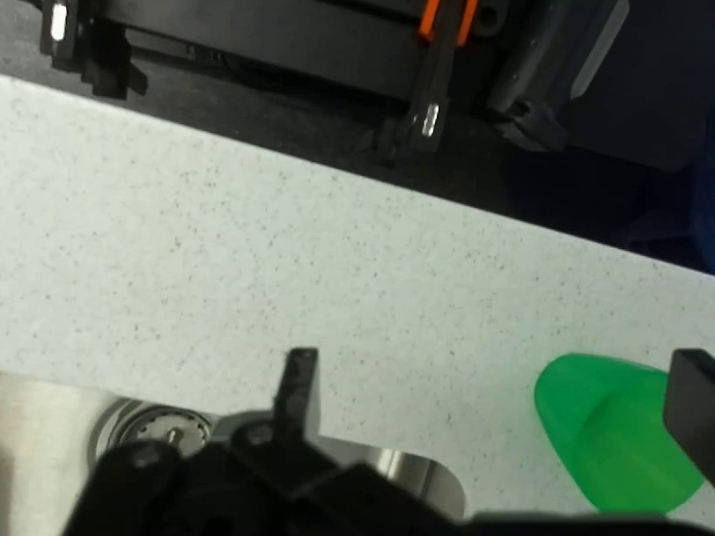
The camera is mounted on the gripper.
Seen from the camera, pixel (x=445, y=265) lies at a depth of 15 in.
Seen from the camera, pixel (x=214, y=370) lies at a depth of 14 in.
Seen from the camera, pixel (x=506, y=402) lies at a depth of 15 in.
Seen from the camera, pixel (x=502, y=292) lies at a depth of 15 in.
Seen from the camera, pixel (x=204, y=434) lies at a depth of 22 in.
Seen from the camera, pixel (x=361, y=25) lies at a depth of 16 in.
